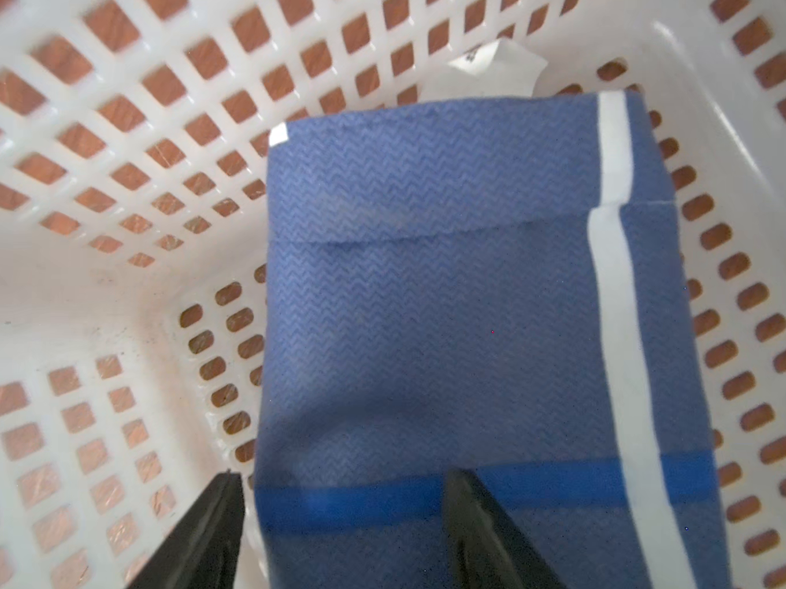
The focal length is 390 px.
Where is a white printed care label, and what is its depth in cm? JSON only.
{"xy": [497, 68], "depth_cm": 12.2}
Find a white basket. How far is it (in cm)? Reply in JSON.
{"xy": [771, 174], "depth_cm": 11.4}
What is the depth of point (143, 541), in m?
0.115
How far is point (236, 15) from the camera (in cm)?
7.8
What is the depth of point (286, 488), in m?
0.100
